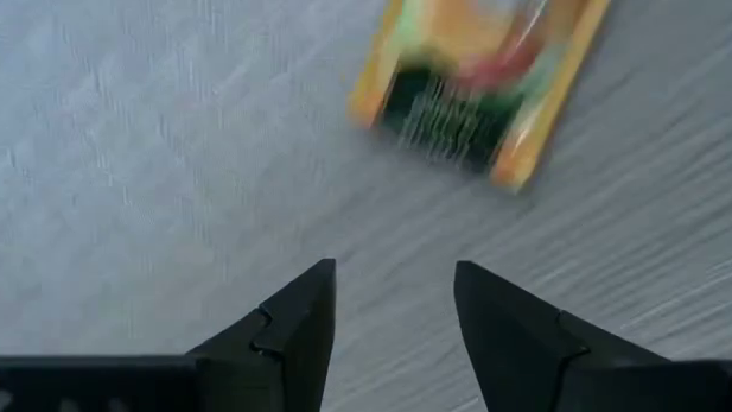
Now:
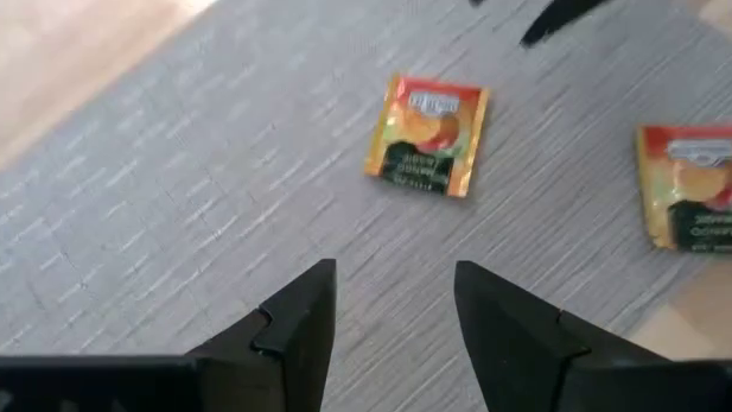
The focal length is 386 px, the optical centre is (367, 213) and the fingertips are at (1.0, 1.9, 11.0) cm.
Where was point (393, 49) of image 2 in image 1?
out of view
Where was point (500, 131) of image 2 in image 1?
[624, 53]
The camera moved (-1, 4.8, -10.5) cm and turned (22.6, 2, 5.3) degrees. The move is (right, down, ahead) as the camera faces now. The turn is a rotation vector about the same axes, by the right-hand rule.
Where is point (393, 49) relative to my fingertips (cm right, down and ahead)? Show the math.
In image 1: out of view, so can't triangulate
Depth ≈ 26.7 cm
Right of the camera ≈ 1.8 cm
Down from the camera ≈ -11.5 cm
From the fingertips = (right, down, depth) - fingertips = (1.8, -11.5, 26.7) - (1.0, 1.9, 11.0) = (0.8, -13.4, 15.7) cm
Between the fingers? no
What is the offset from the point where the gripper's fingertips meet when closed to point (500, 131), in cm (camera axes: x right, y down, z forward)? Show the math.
In image 1: (624, 53)
Lens distortion: small
Corrected for the turn = (624, 53) rotated by (-22.6, -2, -5.3) degrees = (577, 195)
Shift in x = 577 - 500 = 77 px
Pixels from centre = 577 - 367 = 210 px
Depth = (focal length · move right - pixels from centre · move ahead) / shift = (386 · (-1) - 210 · (-10.5)) / 77 = (-386 - (-2205)) / 77 = 1819 / 77 = 23.6 cm
Right of the camera = (x - centre x) · depth / focal length = (500 - 367) · 23.6 / 386 = 8.1 cm
Down from the camera = (y - centre y) · depth / focal length = (131 - 213) · 23.6 / 386 = -5.0 cm
From the fingertips = (right, down, depth) - fingertips = (8.1, -5.0, 23.6) - (1.0, 1.9, 11.0) = (7.1, -6.9, 12.6) cm
Between the fingers? no
